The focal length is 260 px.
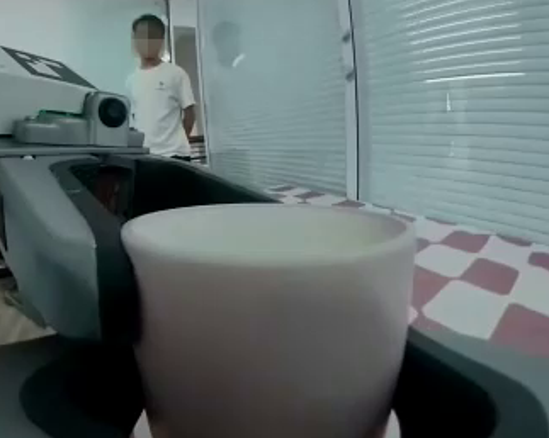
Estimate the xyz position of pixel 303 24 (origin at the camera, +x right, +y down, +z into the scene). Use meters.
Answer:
(0.090, -0.604, 0.676)

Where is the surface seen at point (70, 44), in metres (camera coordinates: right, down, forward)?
(-1.931, -1.617, 1.737)

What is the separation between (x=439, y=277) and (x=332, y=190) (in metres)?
0.496

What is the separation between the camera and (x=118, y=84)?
2.099 metres

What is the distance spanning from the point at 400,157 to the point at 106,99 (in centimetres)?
58.0

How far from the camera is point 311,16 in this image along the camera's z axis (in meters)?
0.638

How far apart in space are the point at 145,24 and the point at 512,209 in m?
2.062

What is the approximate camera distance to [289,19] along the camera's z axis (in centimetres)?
71.7

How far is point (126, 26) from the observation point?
196.0cm

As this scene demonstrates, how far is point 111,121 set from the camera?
123 mm

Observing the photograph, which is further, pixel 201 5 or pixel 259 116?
pixel 201 5

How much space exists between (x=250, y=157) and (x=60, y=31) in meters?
2.443

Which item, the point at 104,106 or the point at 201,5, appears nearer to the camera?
the point at 104,106

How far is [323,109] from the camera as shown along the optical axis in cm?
71.3

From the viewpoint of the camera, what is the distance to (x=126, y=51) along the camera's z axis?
2046 millimetres

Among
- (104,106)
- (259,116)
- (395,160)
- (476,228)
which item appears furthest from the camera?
(259,116)

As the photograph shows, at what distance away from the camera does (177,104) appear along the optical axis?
1602 mm

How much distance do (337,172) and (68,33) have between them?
2.836 m

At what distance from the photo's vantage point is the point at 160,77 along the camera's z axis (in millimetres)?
1501

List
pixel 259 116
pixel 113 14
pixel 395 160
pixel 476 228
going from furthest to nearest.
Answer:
pixel 113 14 → pixel 259 116 → pixel 395 160 → pixel 476 228

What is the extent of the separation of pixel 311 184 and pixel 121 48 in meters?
2.527

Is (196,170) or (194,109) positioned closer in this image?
(196,170)

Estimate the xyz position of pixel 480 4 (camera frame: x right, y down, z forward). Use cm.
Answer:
(37.5, -38.4, 30.1)
